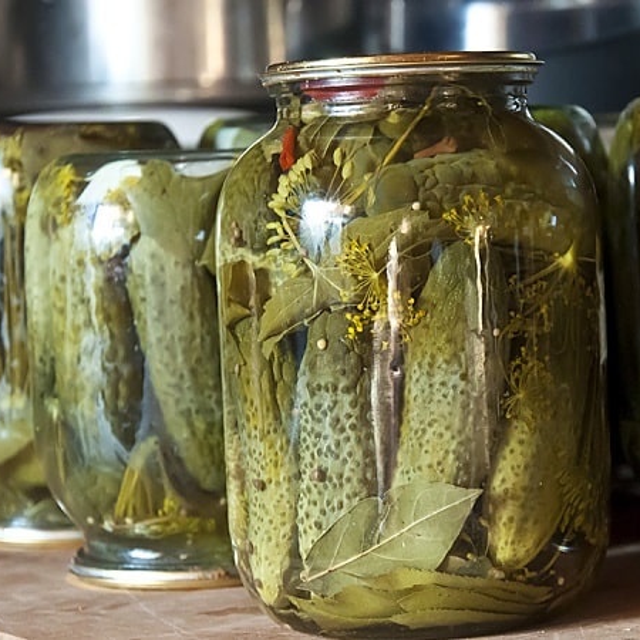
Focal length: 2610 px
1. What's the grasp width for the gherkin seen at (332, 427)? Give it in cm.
Maybe 2.4 cm.
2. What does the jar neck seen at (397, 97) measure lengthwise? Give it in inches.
It comes to about 3.2 in.
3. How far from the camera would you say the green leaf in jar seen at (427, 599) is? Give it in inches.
32.5 in from the camera.
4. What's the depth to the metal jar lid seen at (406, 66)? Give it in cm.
The metal jar lid seen at (406, 66) sits about 83.0 cm away.
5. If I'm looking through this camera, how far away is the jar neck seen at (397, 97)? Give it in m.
About 0.838 m.
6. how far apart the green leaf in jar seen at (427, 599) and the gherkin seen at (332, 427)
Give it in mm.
The distance is about 63 mm.
